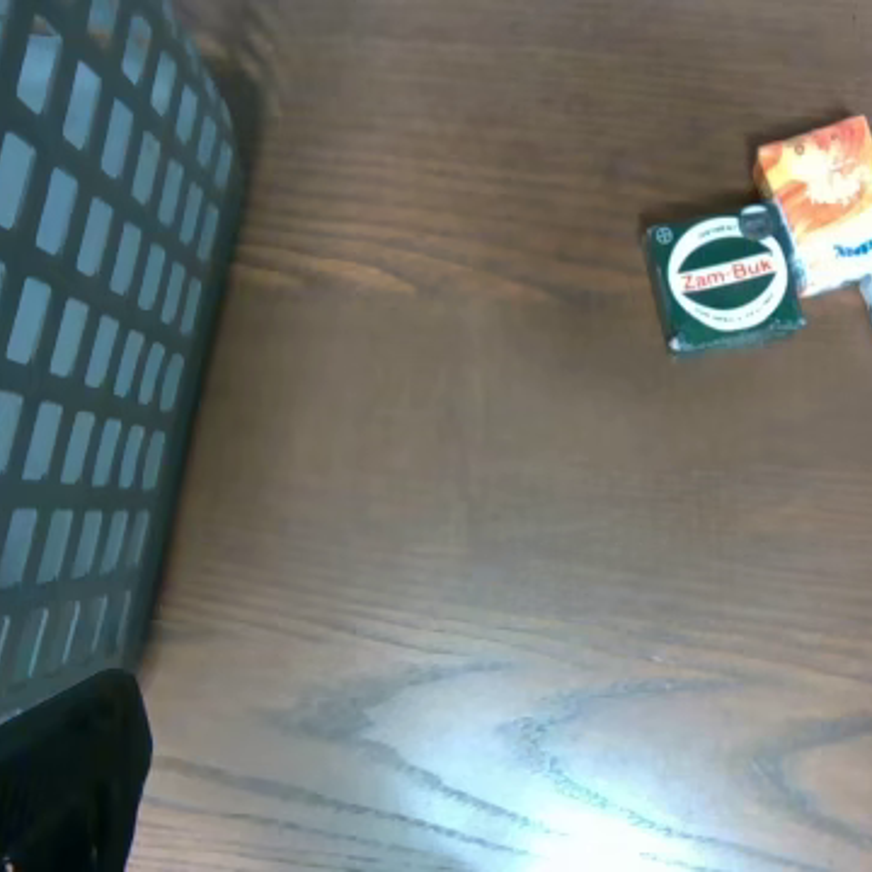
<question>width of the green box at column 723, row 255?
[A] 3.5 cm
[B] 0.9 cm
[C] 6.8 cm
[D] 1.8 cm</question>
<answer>C</answer>
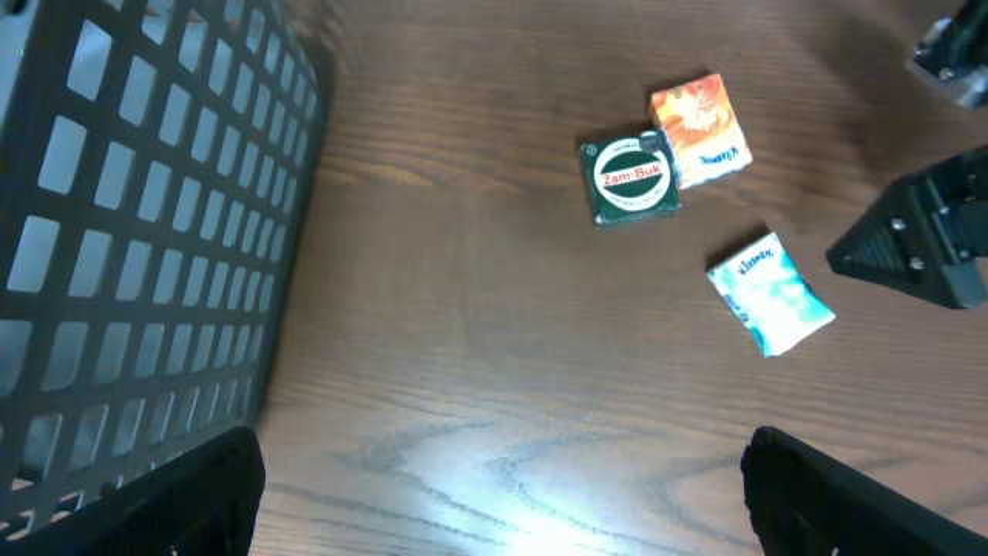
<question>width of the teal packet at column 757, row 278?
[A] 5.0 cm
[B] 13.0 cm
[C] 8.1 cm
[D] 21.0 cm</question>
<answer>A</answer>
